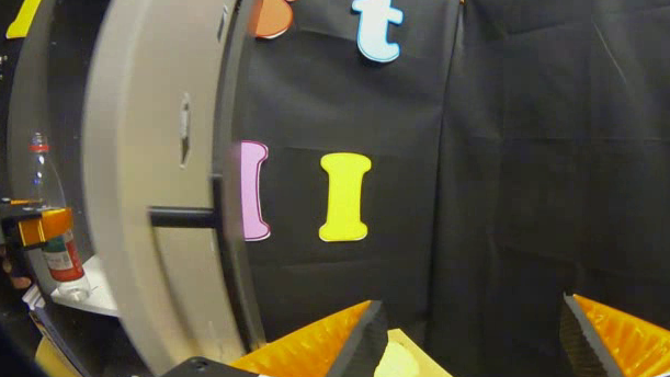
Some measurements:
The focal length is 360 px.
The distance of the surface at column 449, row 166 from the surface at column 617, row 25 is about 706 millimetres.
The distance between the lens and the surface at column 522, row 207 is 836 millimetres.
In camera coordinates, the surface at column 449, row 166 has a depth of 1080 millimetres.
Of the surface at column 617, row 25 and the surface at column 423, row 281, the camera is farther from the surface at column 423, row 281.
